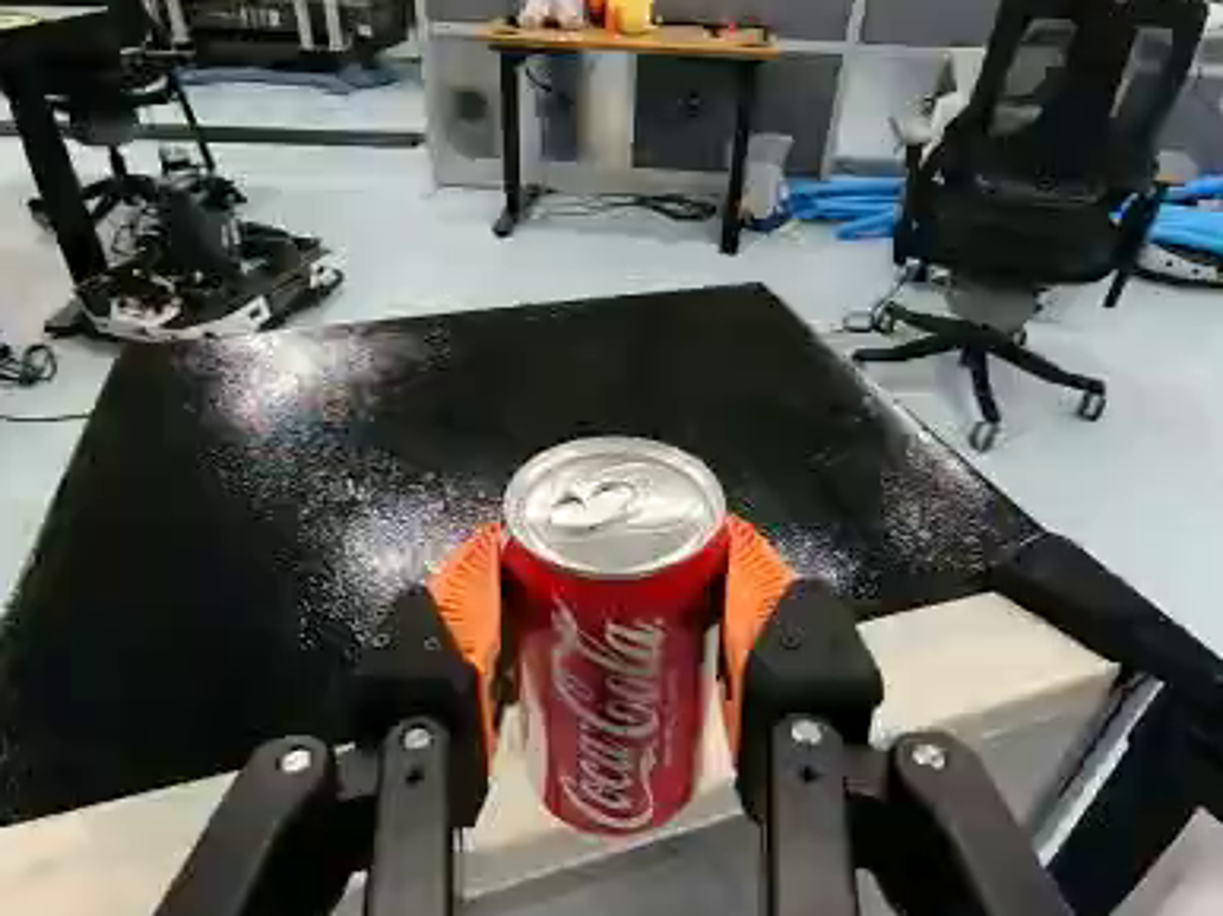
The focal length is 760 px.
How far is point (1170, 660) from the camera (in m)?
0.294
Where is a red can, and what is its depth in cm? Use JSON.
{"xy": [616, 521], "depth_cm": 18.1}
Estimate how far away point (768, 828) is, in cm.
11.1
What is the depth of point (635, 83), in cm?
304.3
